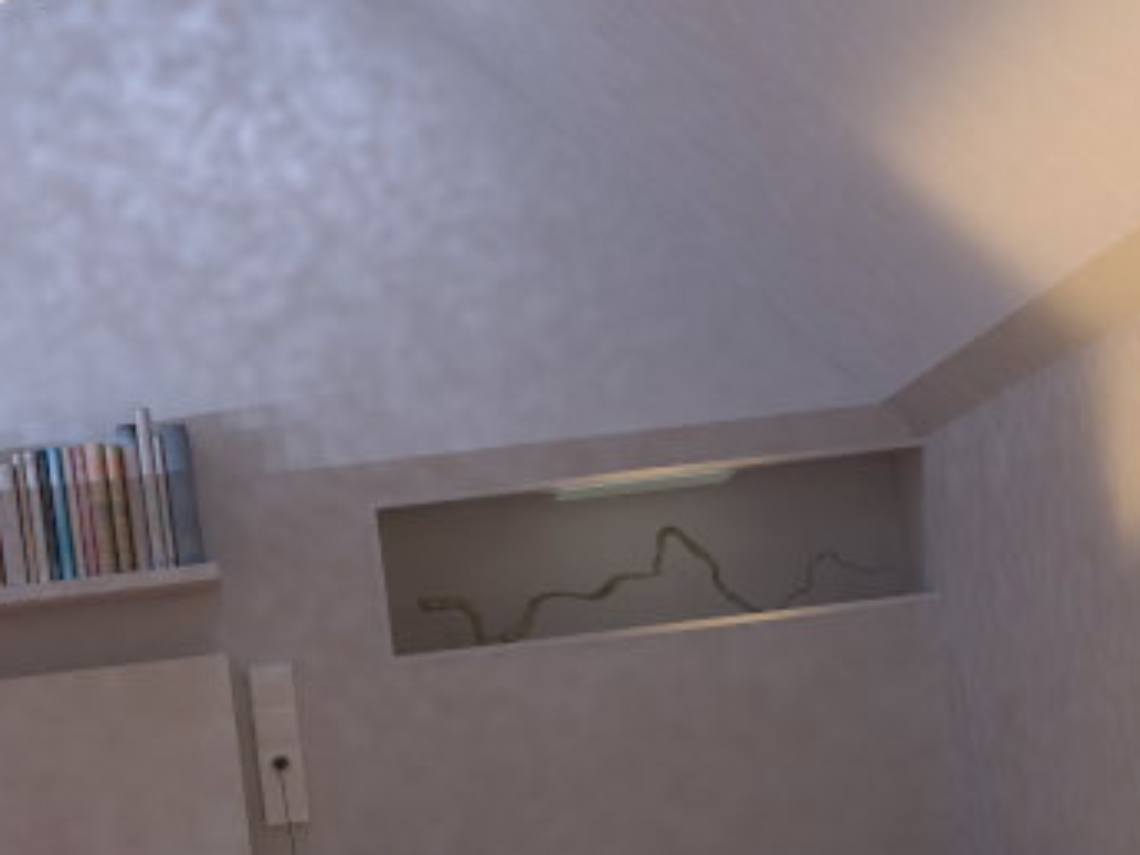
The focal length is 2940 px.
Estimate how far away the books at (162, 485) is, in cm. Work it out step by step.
Edge pixels: (152, 426), (173, 565)
True size ≈ 24.9 cm
Apparent size = sqrt((173 - 152)^2 + (565 - 426)^2) = 141 px
Distance = focal length * true size / apparent size = 2940 * 24.9 / 141 = 519.2 cm
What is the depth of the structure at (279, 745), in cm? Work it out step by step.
Edge pixels: (270, 665), (288, 825)
True size ≈ 29.1 cm
Apparent size = sqrt((288 - 270)^2 + (825 - 665)^2) = 161 px
Distance = focal length * true size / apparent size = 2940 * 29.1 / 161 = 531.4 cm
